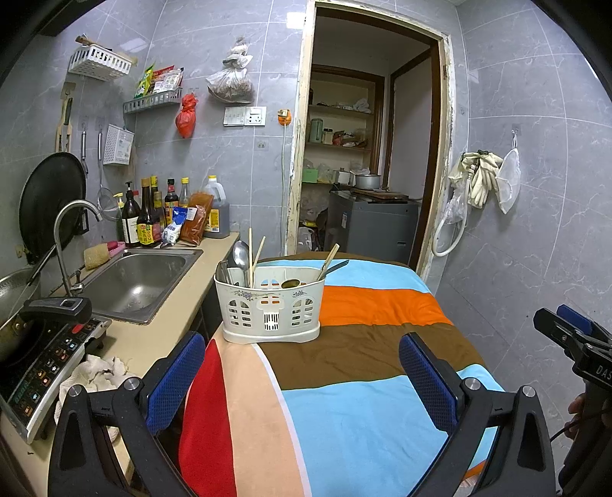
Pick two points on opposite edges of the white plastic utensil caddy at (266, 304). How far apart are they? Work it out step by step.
Actual span ≈ 17.4 cm
Edges: (220, 305), (320, 303)
Span in the image = √((320 − 220)² + (305 − 303)²) = 100 px
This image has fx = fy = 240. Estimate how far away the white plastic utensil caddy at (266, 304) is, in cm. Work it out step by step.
Distance from the camera = focal length × actual span ÷ span in the image = 240 × 17.4 ÷ 100 = 41.8 cm
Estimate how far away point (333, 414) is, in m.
0.275
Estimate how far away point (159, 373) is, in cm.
7.2
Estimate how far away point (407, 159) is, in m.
1.569
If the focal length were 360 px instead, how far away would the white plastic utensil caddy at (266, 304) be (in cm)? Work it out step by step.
Distance from the camera = focal length × actual span ÷ span in the image = 360 × 17.4 ÷ 100 = 62.6 cm
